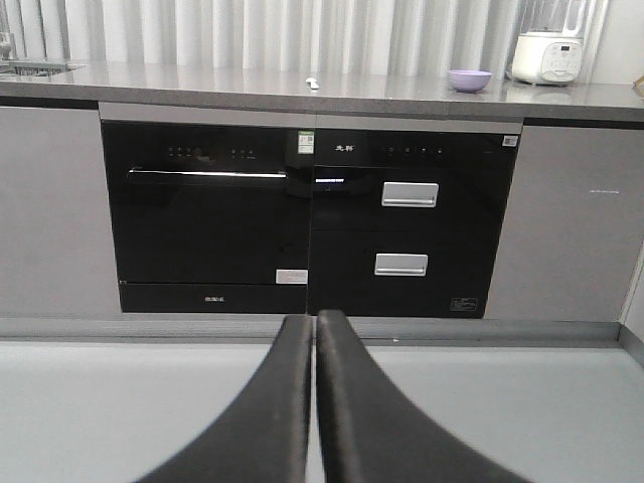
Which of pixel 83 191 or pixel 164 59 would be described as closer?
pixel 83 191

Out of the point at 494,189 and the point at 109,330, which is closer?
the point at 494,189

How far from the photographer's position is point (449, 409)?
4.580 feet

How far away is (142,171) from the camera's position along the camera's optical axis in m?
1.413

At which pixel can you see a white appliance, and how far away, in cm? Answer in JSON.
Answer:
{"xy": [545, 56], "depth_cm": 171.6}

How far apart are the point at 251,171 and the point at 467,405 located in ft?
2.945

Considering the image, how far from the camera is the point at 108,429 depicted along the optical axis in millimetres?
1325

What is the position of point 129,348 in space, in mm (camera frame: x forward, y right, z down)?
(1642, -591, 422)

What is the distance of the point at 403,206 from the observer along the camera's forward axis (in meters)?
1.476

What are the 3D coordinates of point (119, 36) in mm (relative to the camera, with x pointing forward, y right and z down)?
(1857, -705, -678)

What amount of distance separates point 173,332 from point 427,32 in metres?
1.426

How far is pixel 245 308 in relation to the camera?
5.304ft

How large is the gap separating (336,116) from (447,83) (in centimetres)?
56.3

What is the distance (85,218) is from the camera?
4.837ft

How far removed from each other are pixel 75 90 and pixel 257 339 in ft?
3.095

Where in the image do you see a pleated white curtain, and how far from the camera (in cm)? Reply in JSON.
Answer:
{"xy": [253, 30], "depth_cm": 191.1}

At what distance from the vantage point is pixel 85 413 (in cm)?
137.7

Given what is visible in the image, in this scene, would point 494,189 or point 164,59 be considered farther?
point 164,59

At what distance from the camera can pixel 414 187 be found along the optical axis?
1454 millimetres
